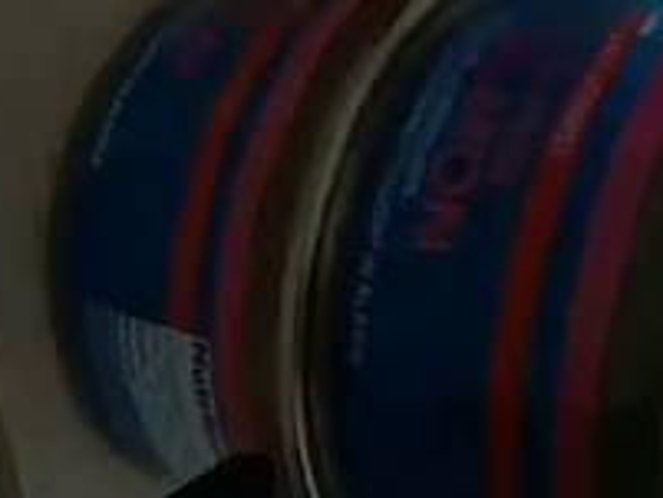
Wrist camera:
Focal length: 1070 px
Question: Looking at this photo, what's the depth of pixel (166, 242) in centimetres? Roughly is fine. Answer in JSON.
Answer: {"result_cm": 13}

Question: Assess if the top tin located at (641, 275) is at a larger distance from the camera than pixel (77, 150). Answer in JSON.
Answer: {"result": false}

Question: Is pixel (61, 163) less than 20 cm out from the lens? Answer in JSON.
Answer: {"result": true}

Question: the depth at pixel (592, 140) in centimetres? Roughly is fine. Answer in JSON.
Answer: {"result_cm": 11}

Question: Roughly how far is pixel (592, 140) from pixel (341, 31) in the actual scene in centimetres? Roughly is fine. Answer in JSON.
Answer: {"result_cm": 4}

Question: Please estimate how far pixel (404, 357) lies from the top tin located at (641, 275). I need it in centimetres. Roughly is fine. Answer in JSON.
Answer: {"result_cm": 3}

